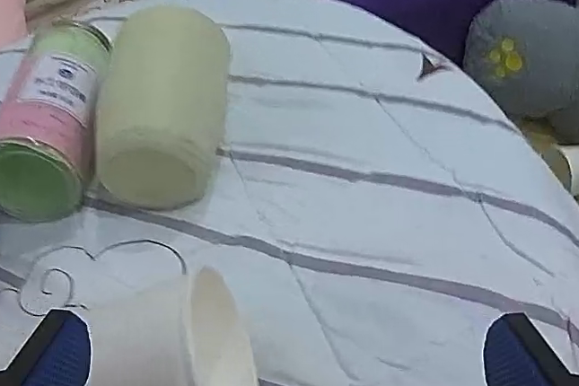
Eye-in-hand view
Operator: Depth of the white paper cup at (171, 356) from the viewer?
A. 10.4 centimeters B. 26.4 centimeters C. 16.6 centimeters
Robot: C
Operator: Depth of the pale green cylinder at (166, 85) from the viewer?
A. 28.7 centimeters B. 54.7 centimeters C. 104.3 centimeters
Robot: A
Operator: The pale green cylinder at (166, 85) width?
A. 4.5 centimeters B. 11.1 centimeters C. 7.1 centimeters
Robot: C
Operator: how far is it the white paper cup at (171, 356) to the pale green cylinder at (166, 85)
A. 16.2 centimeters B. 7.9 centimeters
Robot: A
